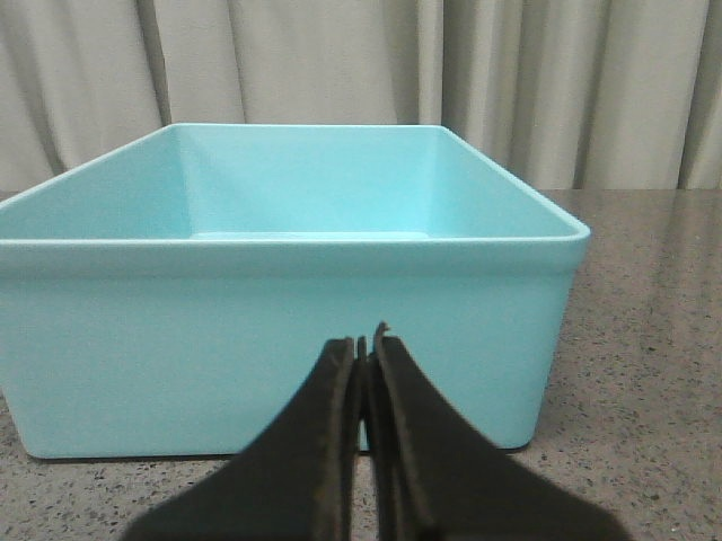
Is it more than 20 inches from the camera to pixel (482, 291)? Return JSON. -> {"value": false}
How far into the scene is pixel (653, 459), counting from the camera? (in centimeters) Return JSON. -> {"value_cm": 24.0}
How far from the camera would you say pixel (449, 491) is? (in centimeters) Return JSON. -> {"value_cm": 6.2}
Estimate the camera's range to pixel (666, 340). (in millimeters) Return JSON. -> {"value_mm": 338}
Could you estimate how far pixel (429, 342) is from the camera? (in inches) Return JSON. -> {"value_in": 8.5}
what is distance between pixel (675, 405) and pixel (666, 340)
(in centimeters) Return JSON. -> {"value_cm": 7.1}
